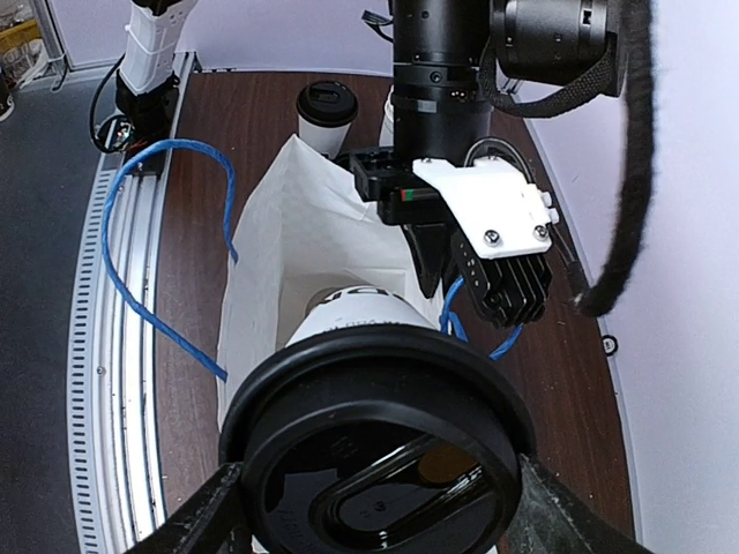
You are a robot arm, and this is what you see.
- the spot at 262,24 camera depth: 630 mm.
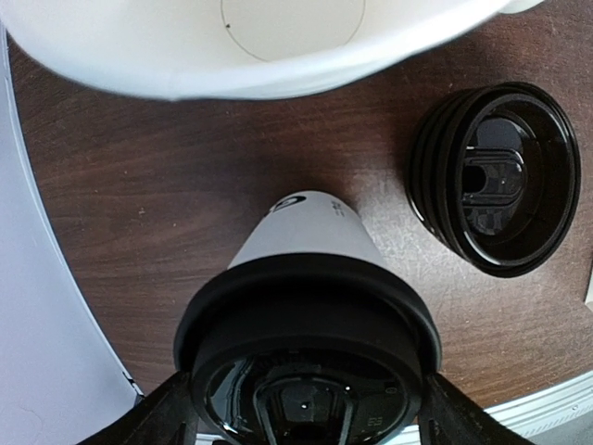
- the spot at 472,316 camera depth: 217 mm.
